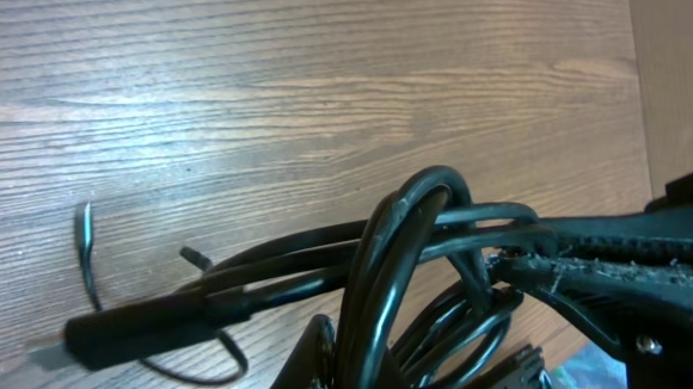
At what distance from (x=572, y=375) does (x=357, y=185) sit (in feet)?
2.91

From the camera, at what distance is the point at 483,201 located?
473 millimetres

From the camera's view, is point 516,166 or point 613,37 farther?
point 613,37

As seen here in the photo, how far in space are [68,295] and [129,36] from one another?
0.625 feet

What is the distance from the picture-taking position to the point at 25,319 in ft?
0.83

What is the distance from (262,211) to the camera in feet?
1.10

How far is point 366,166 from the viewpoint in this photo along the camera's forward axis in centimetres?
39.0

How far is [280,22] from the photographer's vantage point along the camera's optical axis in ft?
1.14

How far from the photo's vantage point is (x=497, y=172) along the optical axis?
488mm

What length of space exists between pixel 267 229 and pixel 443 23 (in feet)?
1.02

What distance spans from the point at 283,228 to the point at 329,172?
0.225ft

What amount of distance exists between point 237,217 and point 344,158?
0.385 ft

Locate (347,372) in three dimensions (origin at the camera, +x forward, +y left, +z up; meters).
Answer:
(0.070, 0.000, -0.032)

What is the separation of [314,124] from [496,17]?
0.998 feet

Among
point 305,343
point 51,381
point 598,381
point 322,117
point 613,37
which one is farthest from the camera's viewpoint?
point 598,381

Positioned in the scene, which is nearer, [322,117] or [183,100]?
[183,100]

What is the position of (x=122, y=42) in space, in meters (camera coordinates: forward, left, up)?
(0.286, 0.165, 0.112)

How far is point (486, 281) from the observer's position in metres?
0.13

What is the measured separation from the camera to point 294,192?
13.79 inches

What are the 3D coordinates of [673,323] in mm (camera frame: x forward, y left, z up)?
(118, -101, -40)

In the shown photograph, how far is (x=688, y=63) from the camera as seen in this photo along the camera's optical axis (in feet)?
2.03

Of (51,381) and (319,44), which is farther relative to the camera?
(319,44)

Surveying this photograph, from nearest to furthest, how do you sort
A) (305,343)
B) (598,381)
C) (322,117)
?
(305,343), (322,117), (598,381)
